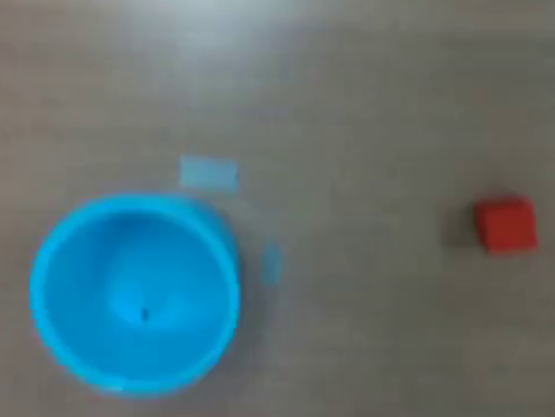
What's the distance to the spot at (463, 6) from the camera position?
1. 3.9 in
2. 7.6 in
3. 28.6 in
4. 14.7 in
4. 14.7 in
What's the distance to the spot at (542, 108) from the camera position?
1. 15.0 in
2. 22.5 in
1. 15.0 in
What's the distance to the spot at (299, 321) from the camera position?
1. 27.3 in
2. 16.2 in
2. 16.2 in
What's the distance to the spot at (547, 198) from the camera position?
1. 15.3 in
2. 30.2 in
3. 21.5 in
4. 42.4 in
1. 15.3 in
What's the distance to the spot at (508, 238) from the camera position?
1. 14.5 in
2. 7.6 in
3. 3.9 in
1. 14.5 in
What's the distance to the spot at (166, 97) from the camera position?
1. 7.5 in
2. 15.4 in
2. 15.4 in
